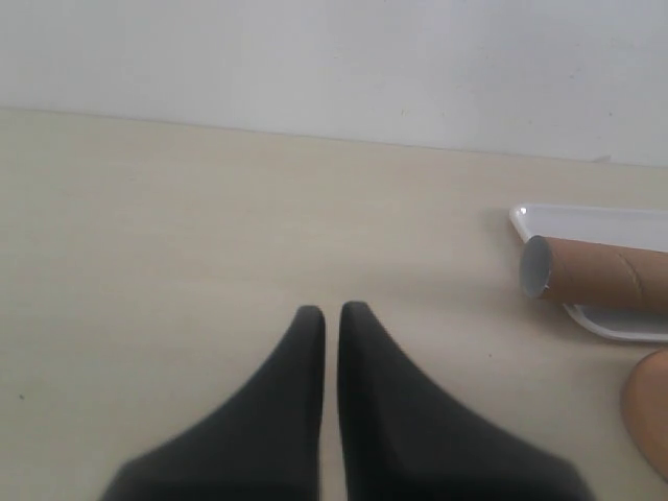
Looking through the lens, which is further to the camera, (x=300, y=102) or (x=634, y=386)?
(x=300, y=102)

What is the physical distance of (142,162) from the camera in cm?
58.7

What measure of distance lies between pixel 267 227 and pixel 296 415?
42.6 cm

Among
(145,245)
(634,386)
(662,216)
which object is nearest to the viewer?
(634,386)

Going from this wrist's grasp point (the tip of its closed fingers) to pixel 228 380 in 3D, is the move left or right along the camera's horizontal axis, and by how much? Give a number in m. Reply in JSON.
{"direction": "left", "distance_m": 0.069}

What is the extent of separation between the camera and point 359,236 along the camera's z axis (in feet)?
1.61

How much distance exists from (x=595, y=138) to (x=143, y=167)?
564 millimetres

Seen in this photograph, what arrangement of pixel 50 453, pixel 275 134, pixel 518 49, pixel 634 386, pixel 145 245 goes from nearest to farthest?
pixel 50 453 < pixel 634 386 < pixel 145 245 < pixel 518 49 < pixel 275 134

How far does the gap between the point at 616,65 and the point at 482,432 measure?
0.68m

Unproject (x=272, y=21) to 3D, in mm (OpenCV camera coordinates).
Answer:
(-70, -245, 614)

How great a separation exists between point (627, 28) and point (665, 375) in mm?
437

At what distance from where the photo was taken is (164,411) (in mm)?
310

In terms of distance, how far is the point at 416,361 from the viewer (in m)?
0.36

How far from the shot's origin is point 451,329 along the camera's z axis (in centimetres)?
38.9

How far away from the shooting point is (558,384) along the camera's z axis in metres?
0.35

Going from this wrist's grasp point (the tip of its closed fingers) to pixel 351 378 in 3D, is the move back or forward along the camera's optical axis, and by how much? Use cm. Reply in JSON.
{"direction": "back", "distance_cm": 2.6}

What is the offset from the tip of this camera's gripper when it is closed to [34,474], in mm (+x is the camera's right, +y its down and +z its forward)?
(-157, 98, 152)

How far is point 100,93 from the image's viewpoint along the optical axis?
0.68m

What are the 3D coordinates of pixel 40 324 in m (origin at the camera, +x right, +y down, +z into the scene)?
(-0.204, 0.068, 0.363)

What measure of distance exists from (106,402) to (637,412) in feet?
1.05

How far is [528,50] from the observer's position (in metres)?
0.62

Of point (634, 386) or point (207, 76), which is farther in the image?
point (207, 76)

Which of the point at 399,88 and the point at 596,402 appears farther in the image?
the point at 399,88

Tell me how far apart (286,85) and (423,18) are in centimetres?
18.4

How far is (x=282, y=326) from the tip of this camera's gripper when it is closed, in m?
0.26

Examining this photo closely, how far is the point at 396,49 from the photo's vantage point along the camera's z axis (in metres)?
0.62

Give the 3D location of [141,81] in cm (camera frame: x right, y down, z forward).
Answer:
(-24.5, -18.7, 66.5)
